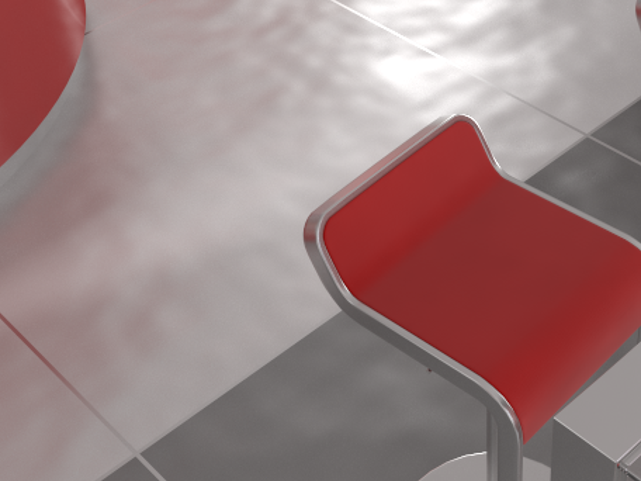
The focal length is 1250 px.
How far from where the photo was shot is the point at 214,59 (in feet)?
12.5

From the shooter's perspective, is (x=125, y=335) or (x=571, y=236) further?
(x=125, y=335)

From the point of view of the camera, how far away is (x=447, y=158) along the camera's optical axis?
82.4 inches

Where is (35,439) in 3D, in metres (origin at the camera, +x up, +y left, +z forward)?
(-0.43, 0.62, 2.78)

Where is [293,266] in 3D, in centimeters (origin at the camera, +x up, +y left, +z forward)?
(-6, 7, 311)

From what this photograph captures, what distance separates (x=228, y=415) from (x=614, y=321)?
3.60 feet

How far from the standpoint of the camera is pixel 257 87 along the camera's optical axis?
3679 mm

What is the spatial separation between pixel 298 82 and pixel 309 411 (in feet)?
4.08

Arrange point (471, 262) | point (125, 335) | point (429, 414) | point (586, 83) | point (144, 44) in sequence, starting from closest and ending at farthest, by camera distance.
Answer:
point (471, 262) < point (429, 414) < point (125, 335) < point (586, 83) < point (144, 44)

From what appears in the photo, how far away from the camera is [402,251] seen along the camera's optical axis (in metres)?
2.03

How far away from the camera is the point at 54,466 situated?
272 cm

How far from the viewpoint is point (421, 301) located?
6.39ft

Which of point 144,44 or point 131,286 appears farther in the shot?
point 144,44

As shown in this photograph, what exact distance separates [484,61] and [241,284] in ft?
3.67

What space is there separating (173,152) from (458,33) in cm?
98

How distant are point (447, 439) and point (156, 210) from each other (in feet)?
3.51

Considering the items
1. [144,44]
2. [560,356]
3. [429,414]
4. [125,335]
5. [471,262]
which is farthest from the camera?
[144,44]

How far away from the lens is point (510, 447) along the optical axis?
1.85m

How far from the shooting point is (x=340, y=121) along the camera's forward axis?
3.52 meters

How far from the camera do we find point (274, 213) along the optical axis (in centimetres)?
326

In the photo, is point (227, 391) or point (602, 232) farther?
point (227, 391)

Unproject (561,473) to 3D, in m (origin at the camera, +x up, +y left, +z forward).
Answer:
(-0.27, -0.28, 1.49)

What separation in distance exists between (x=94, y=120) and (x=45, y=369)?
3.13ft
